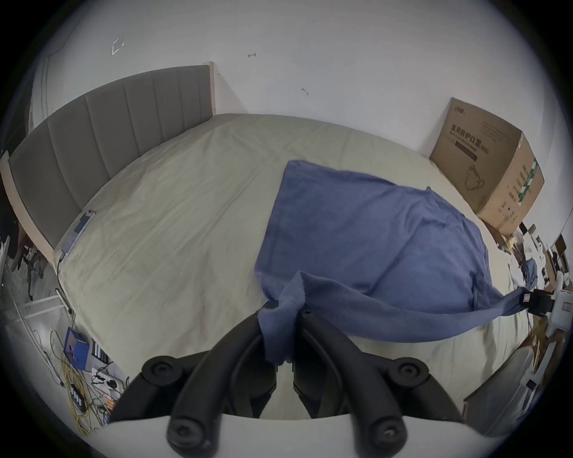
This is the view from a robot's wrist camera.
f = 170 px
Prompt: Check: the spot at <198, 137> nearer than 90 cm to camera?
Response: Yes.

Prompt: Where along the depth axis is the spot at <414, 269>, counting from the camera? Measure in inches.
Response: Approximately 9.6 in.

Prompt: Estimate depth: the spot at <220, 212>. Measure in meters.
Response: Approximately 0.292 m.

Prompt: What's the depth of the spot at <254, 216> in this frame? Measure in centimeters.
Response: Approximately 29.2 cm.

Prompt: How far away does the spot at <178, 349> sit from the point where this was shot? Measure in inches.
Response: Approximately 5.5 in.

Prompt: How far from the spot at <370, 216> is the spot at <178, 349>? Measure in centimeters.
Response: Approximately 38.9 cm.

